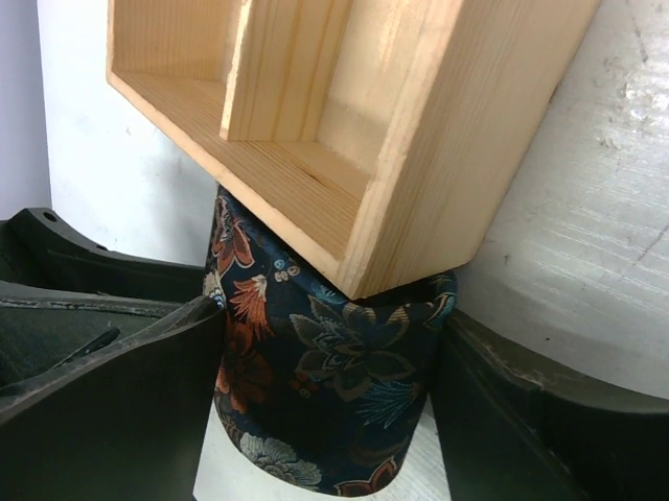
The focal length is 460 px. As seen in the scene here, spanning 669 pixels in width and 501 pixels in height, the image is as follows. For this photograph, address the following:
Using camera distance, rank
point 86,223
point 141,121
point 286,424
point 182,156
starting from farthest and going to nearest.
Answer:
point 86,223 → point 141,121 → point 182,156 → point 286,424

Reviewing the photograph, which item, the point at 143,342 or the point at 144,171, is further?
the point at 144,171

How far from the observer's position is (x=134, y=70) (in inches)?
7.37

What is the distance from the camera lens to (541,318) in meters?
0.127

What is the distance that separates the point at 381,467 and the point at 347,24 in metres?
0.142

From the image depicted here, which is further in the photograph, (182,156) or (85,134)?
(85,134)

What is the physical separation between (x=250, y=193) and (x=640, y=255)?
98 millimetres

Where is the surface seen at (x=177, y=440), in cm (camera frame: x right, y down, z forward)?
(-3.0, 3.6, 8.6)

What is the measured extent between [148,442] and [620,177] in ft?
0.377

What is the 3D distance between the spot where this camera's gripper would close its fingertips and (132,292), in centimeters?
12.5

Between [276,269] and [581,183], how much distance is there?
0.261 ft

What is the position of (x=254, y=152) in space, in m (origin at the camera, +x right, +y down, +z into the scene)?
(-0.026, -0.032, 0.148)

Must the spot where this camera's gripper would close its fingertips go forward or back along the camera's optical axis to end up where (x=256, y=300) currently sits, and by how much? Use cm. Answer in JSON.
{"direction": "back", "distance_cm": 3.3}

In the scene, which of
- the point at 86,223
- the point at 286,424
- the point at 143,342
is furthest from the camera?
the point at 86,223

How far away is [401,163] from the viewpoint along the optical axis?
0.088 m

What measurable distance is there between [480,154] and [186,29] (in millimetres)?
153

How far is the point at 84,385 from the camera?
7.5 cm

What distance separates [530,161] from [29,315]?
16.8 cm

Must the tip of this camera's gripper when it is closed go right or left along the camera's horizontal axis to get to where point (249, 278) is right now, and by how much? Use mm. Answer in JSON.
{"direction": "left", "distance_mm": 18}

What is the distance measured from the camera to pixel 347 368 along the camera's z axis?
0.109m

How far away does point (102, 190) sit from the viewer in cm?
37.6

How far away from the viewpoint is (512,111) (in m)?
0.105

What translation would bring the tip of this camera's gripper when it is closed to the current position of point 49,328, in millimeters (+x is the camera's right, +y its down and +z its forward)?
(-94, 9, 6)

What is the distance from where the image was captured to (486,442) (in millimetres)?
76

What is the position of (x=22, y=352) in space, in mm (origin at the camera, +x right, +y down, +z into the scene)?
(-108, 35, 155)

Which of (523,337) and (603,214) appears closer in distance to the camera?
(603,214)

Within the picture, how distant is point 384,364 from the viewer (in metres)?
0.109
